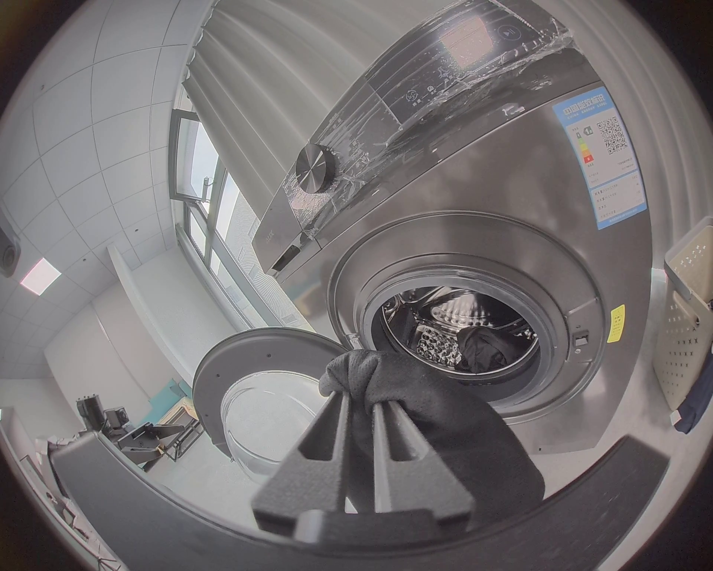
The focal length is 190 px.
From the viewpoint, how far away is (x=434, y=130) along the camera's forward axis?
0.428 feet

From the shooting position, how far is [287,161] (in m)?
0.828

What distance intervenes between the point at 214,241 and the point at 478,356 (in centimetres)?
303.0

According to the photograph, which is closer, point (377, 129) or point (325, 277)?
point (377, 129)

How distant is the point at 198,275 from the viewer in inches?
115.08

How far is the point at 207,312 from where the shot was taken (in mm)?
2943

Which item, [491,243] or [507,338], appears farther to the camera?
[507,338]

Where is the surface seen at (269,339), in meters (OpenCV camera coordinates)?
(-0.170, 0.107, 0.350)

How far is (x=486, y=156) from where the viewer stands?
0.404 feet

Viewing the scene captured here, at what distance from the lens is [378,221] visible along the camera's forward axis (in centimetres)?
21.5

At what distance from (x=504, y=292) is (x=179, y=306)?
4.162 meters

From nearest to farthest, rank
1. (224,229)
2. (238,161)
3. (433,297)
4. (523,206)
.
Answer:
(523,206)
(433,297)
(238,161)
(224,229)

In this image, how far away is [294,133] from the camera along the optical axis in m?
0.723

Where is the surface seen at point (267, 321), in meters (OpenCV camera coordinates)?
(-1.290, 0.533, 2.617)

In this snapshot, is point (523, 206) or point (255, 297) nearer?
point (523, 206)

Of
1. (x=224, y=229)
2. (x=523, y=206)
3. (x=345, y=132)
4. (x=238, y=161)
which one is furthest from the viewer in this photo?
(x=224, y=229)

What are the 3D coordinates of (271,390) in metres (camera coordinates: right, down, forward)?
(-0.172, 0.211, 0.337)

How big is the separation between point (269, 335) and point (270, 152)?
97.9 centimetres

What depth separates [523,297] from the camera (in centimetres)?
17.0

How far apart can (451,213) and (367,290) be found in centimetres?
17.2

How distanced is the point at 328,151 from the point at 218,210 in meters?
2.492

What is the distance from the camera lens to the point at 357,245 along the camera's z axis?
0.254 meters

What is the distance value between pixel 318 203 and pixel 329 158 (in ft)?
0.199
